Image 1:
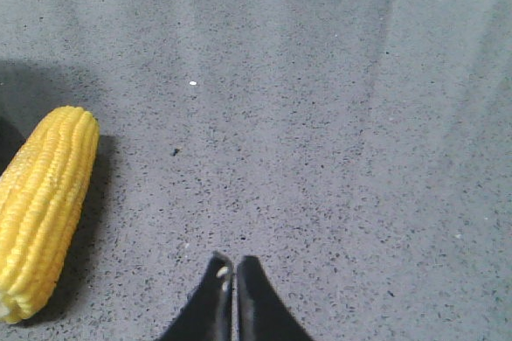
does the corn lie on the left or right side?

left

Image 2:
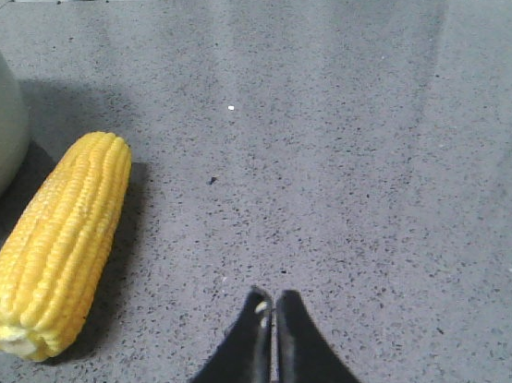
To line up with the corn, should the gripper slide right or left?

left

